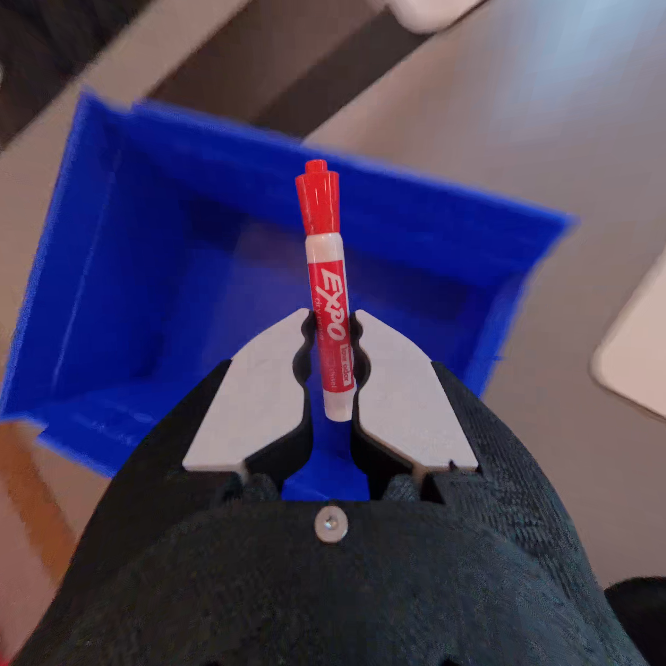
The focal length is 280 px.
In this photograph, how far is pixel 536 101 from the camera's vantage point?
0.22 metres

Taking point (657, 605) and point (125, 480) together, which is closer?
point (125, 480)

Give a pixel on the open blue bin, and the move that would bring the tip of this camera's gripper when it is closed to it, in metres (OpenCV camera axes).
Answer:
(144, 252), offset (-0.156, -0.058, 0.088)

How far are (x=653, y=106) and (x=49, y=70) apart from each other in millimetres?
1949

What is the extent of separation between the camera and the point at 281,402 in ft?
0.26

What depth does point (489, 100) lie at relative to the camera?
225mm

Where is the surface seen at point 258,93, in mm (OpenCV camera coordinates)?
(-68, -218, 255)

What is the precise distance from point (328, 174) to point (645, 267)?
259 millimetres

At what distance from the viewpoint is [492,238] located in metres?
0.16

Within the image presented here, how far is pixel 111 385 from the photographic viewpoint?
0.24 m

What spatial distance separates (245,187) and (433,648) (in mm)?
240

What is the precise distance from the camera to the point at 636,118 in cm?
20.9

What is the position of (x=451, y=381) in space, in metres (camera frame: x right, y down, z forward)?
(0.037, 0.015, 0.087)

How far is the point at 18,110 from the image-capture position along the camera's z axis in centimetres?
120.4

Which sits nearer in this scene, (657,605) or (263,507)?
(263,507)

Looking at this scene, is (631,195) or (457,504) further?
(631,195)

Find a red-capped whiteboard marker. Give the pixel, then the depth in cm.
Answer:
(326, 288), 12.4 cm

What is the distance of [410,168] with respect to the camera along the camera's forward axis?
0.24 metres

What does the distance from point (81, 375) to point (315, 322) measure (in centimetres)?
20.9
